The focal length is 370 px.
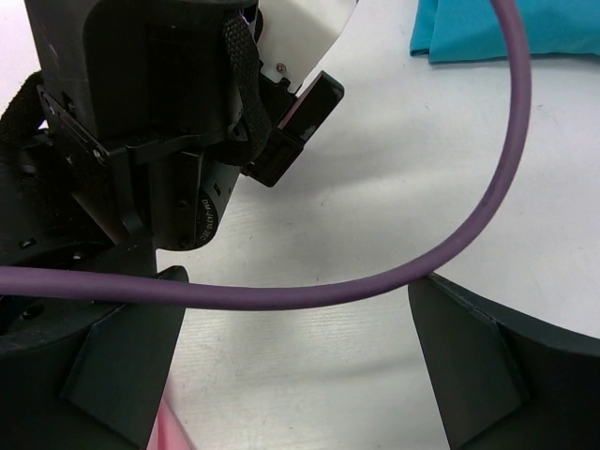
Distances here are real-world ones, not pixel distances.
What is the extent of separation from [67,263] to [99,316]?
0.144 ft

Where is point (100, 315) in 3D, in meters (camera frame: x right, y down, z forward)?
(-0.050, 0.023, 0.093)

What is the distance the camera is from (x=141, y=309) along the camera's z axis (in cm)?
10.8

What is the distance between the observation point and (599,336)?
263 mm

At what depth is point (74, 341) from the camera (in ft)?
0.254

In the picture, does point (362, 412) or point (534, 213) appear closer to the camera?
point (362, 412)

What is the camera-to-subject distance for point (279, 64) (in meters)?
0.220

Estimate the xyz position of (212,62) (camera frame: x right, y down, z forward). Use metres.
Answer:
(-0.029, -0.054, 0.123)

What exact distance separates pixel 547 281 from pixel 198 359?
284mm

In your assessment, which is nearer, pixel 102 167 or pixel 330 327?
pixel 102 167

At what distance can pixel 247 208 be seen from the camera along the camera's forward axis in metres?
0.344

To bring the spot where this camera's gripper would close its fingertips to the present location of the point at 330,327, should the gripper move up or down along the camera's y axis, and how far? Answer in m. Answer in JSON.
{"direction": "down", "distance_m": 0.064}

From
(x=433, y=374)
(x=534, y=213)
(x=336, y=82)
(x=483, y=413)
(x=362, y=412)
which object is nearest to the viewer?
(x=483, y=413)

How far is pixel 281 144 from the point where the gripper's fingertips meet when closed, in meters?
0.148

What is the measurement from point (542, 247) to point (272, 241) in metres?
0.221

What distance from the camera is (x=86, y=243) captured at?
0.422 ft

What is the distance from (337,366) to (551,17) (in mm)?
340

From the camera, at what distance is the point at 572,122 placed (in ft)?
1.059

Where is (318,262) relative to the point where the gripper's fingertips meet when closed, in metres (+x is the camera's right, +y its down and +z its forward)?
(0.020, 0.015, 0.167)

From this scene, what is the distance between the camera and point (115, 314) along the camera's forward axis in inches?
3.73

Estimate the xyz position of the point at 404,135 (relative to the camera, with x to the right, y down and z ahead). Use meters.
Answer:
(0.100, -0.083, 0.345)

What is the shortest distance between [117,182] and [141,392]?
0.226ft

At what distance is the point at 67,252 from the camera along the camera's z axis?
122 mm

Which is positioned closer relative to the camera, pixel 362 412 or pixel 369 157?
pixel 362 412

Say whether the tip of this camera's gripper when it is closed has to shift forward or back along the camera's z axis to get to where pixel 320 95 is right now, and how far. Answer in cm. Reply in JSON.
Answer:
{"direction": "forward", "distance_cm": 10.4}

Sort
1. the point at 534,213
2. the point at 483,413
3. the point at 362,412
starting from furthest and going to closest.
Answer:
the point at 534,213, the point at 362,412, the point at 483,413

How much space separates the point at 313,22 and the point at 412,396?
257 mm
